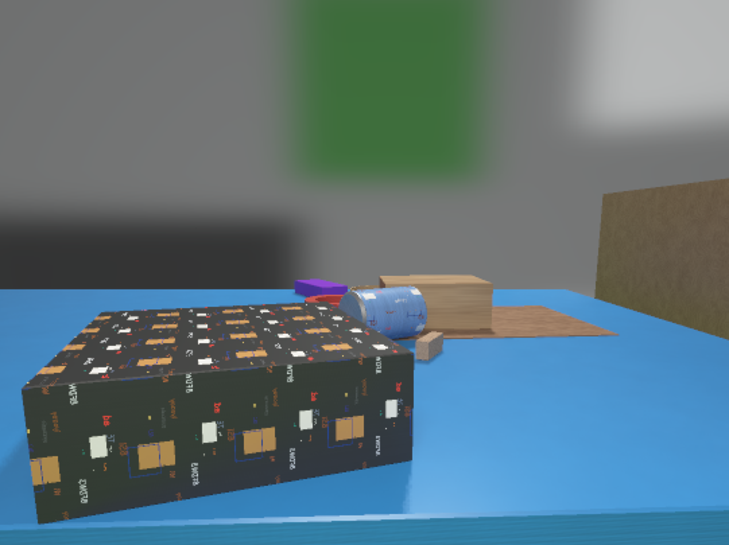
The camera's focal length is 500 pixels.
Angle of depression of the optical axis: 5°
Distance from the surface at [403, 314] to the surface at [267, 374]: 396 mm
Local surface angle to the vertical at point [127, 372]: 89°
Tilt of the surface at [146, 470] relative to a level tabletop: 90°
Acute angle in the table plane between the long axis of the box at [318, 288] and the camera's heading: 30°
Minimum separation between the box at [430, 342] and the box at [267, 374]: 113 mm
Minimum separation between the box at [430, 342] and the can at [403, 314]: 40 mm
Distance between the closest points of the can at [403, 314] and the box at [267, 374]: 94 mm
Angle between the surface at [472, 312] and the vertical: 0°
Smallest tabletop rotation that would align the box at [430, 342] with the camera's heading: 26°
